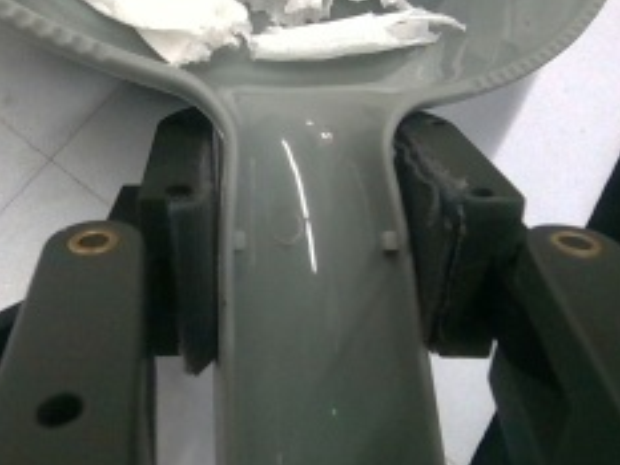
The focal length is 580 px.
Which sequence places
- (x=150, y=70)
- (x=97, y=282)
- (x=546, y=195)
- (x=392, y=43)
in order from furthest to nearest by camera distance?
(x=546, y=195)
(x=392, y=43)
(x=150, y=70)
(x=97, y=282)

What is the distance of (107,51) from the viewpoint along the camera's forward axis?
8.6cm

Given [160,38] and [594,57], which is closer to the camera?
[160,38]

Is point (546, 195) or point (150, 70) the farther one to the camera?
point (546, 195)

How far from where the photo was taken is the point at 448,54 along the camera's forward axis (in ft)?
0.414

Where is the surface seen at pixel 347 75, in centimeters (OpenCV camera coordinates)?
(0.8, -3.3, 12.2)

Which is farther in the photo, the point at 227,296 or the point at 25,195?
the point at 25,195

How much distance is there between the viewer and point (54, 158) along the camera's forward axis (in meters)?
0.109

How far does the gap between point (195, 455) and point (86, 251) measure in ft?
0.177

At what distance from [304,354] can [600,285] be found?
0.039 meters

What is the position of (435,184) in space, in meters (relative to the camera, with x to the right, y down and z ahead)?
(0.018, -0.007, 0.086)

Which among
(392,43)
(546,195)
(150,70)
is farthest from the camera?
(546,195)

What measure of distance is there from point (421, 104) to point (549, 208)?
2.43 inches

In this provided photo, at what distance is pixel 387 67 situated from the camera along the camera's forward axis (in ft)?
0.408

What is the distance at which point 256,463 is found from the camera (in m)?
0.076

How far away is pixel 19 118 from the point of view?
10.8 cm

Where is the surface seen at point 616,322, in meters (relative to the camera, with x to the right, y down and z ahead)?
(0.033, 0.010, 0.066)

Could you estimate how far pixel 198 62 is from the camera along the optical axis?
0.108 m

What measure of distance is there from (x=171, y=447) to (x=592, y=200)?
4.64 inches

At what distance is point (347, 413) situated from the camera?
0.080 meters

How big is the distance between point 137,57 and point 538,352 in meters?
0.071

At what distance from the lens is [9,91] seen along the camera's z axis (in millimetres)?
108

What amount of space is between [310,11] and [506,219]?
0.066m
